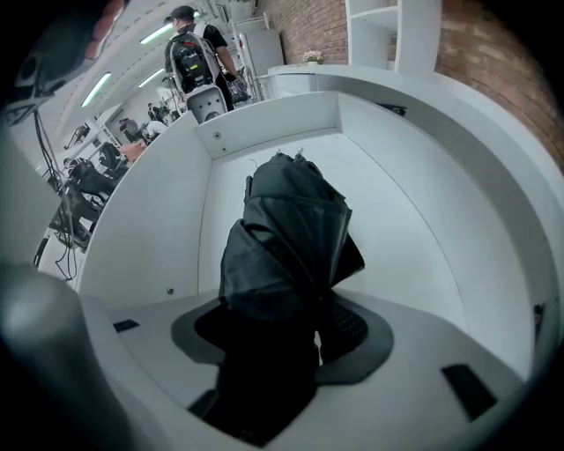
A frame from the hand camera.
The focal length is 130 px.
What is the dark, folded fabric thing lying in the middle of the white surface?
It looks like a folded black umbrella.
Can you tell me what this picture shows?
A fisheye view from a gripper shows a dark folded fabric item in a white, box-like space, with a person standing in a room behind it.
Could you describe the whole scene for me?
A bundle of dark folded fabric lies in a white enclosure with raised sides, seen through a fisheye lens. Behind it, a person in a dark cap and dark clothes stands in a bright room with long ceiling lights and cluttered work areas. A brick wall and white shelving are on the right.
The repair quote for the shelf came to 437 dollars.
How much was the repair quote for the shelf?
437 dollars
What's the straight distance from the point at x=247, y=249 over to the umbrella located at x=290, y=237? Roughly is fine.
3cm
